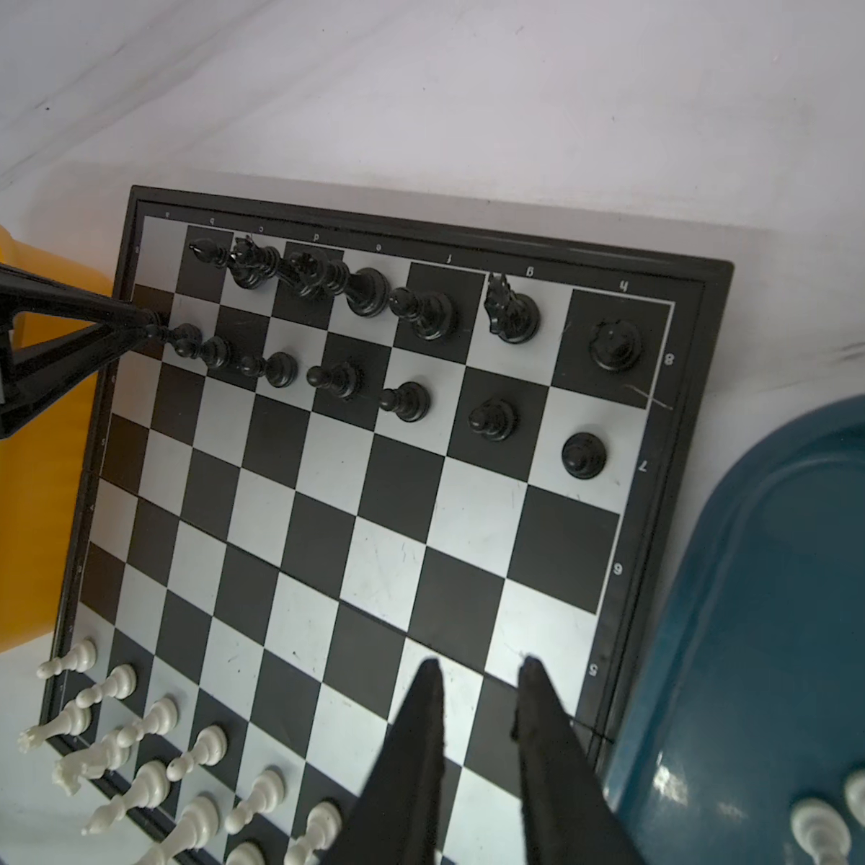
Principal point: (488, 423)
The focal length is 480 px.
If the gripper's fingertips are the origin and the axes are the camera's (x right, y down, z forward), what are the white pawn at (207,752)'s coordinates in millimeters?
(-127, 104, 138)

